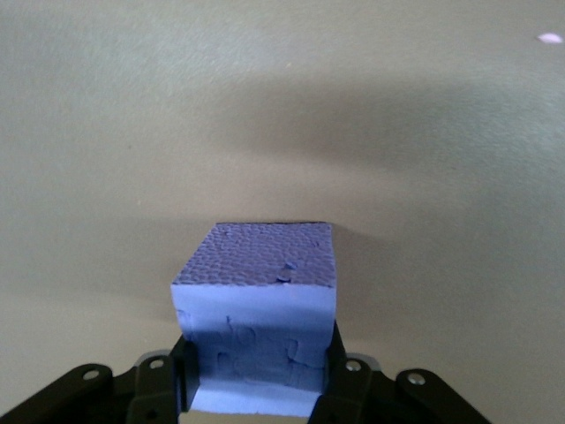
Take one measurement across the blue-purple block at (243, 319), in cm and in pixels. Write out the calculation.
Physical size ≈ 5.8 cm
Edges: (178, 319), (334, 319)
Size in pixels = 334 - 178 = 156 px
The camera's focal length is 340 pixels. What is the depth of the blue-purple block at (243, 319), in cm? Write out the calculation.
Distance from the camera = focal length * physical size / size in pixels = 340 * 5.8 / 156 = 12.6 cm
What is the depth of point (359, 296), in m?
0.189
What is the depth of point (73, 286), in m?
0.195
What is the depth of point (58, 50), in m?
0.153
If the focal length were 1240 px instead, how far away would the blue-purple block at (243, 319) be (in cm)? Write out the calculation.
Distance from the camera = focal length * physical size / size in pixels = 1240 * 5.8 / 156 = 46.1 cm
